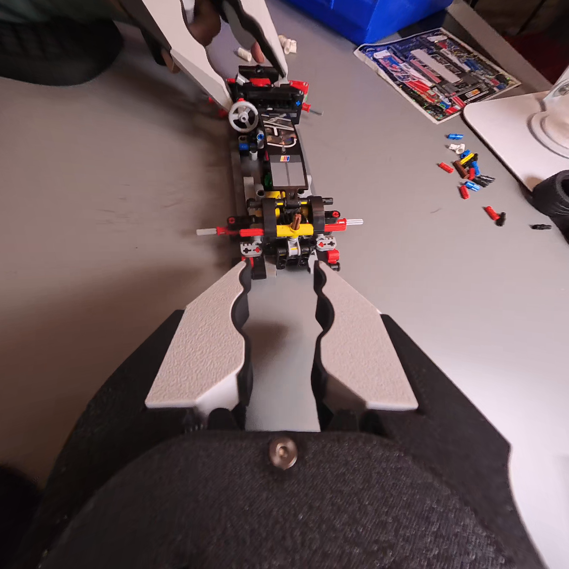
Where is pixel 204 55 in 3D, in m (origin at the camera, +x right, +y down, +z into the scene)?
(-0.063, -0.182, 0.190)

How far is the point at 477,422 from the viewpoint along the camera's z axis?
0.192 feet

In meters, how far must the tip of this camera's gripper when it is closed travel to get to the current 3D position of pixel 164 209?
0.125

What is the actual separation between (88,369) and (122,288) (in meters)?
0.056

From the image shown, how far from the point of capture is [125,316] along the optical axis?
0.550 feet

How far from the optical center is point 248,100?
19.6 cm

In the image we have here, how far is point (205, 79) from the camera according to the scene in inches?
7.69

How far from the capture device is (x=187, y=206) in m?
0.209

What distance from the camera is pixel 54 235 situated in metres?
0.184

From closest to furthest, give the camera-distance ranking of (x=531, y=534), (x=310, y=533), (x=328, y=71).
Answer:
(x=310, y=533) → (x=531, y=534) → (x=328, y=71)

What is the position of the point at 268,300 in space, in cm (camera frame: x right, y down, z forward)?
(-1.2, 1.3, 18.4)

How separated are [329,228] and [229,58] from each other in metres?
0.292

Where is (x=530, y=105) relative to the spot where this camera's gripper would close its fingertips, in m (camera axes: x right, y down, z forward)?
(0.334, -0.228, 0.171)

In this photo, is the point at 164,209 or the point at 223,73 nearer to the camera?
the point at 164,209

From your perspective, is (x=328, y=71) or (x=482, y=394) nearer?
(x=482, y=394)

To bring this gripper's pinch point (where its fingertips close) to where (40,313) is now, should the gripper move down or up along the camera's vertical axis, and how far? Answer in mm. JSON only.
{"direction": "down", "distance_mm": 34}

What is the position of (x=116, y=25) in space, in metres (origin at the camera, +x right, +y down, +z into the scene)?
(-0.209, -0.322, 0.297)

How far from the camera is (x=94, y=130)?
0.750 ft

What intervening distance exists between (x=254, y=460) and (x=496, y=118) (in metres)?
0.451

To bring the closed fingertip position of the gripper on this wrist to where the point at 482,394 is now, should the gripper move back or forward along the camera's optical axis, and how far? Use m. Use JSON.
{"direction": "forward", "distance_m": 0.022}

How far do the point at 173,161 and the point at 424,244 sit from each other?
9.74 inches

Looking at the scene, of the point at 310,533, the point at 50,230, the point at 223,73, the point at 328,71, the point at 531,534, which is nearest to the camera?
the point at 310,533

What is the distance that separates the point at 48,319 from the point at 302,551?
205 mm

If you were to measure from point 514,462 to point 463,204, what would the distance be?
0.727ft

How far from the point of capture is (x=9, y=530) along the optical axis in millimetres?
111

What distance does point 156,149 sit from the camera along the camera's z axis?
0.751 ft
